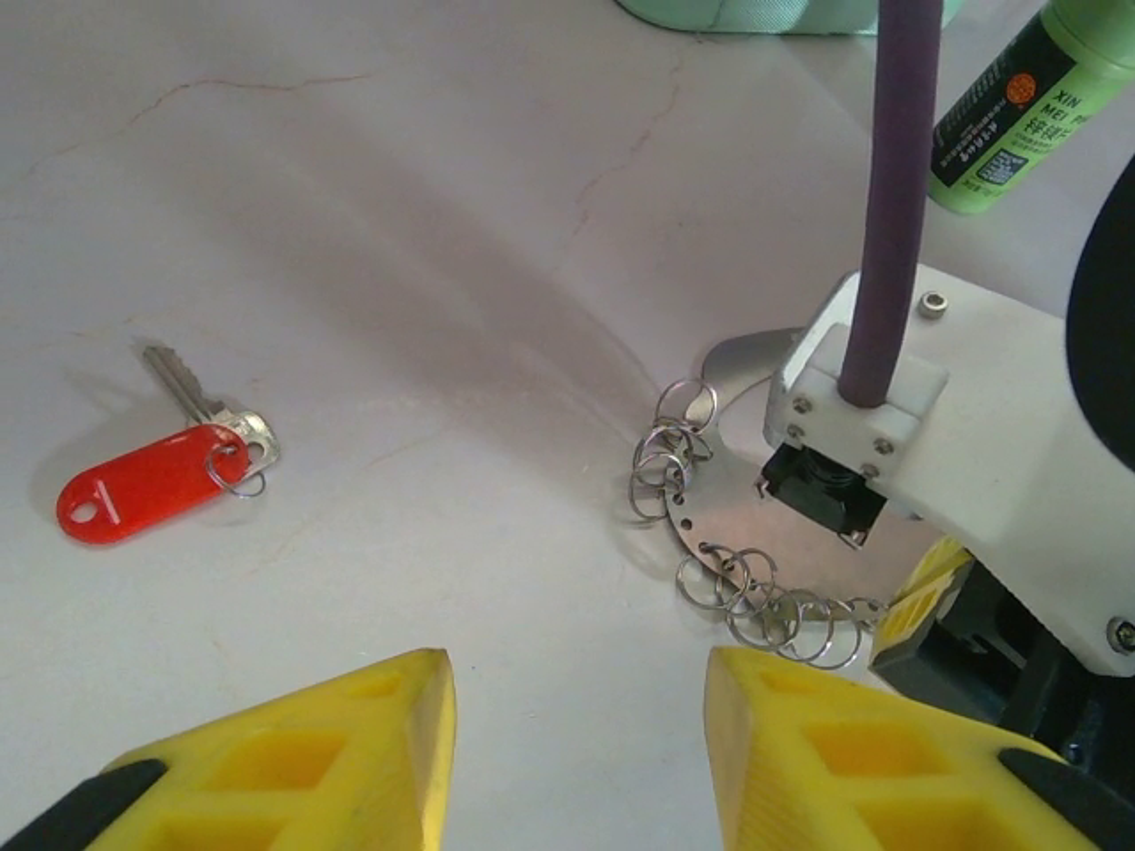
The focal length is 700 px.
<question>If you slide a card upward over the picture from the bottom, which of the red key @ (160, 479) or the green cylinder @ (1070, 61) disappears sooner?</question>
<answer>the red key</answer>
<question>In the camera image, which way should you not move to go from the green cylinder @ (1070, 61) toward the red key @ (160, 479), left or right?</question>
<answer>right</answer>
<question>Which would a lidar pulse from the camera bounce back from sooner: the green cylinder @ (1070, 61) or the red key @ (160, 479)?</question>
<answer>the red key</answer>
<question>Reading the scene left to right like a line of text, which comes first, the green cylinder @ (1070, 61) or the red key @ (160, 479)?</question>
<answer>the red key</answer>
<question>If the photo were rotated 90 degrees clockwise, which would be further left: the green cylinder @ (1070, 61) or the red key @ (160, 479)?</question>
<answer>the red key</answer>
